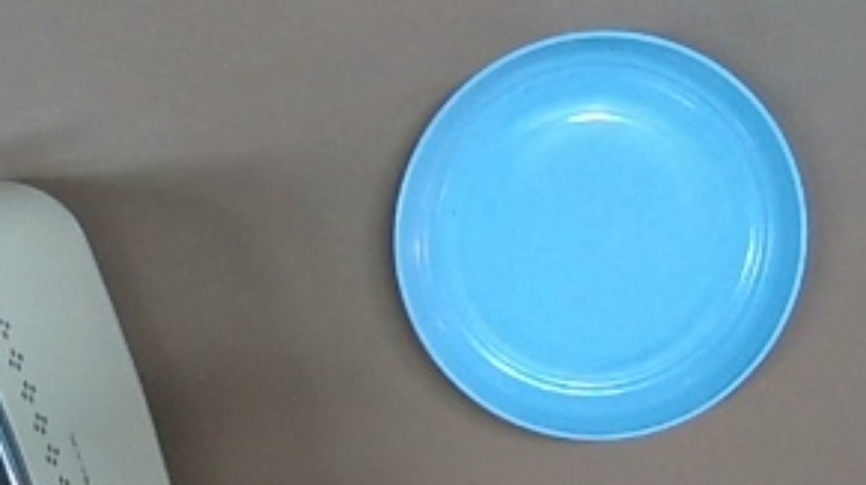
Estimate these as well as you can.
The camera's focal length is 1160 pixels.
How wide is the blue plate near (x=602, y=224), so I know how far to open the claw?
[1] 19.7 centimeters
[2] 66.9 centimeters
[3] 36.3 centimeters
1
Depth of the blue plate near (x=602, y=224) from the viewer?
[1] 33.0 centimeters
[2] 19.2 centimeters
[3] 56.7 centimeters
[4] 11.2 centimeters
3
